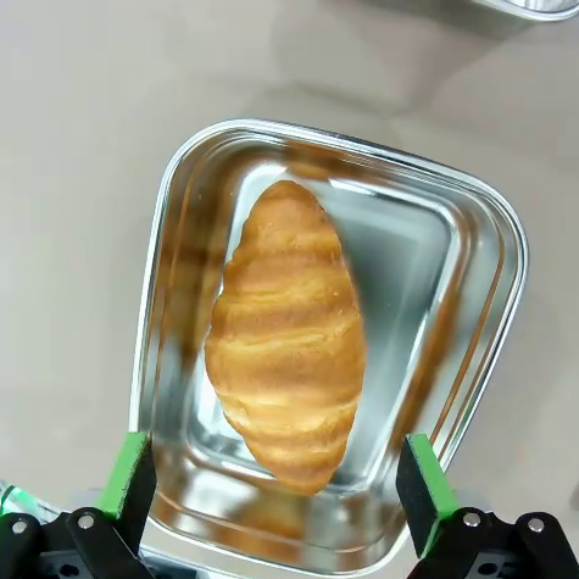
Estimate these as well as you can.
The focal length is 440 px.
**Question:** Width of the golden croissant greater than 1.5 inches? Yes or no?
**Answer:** Yes.

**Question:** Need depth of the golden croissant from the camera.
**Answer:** About 7 inches from the camera.

